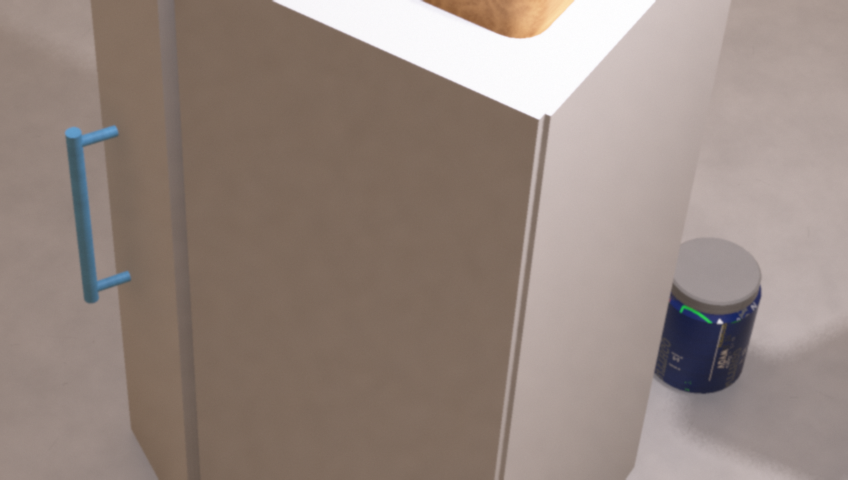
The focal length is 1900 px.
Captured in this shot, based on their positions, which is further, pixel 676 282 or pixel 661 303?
pixel 676 282

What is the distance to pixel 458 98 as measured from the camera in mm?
1028

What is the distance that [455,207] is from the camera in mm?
1083

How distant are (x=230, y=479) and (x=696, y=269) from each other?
0.428 metres

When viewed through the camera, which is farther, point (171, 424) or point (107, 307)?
point (107, 307)

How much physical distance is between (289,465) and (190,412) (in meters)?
0.087

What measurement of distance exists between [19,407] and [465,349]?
1.827ft

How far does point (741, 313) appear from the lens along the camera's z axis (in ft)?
5.110

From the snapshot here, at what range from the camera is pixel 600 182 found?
1.138 metres

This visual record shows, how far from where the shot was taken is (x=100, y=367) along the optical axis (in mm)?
1611

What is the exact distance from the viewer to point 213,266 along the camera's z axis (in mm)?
1253

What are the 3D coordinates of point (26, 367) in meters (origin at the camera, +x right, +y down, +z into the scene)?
(-0.336, 0.108, 1.607)

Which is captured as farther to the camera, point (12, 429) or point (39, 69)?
point (39, 69)

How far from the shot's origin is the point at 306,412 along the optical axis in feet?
4.256

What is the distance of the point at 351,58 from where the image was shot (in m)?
1.056

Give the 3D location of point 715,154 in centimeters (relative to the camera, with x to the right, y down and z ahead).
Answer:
(28.2, -8.3, 183.9)

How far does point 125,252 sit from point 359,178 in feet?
1.068

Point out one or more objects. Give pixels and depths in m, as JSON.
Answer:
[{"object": "jar", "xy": [709, 316], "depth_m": 1.553}]
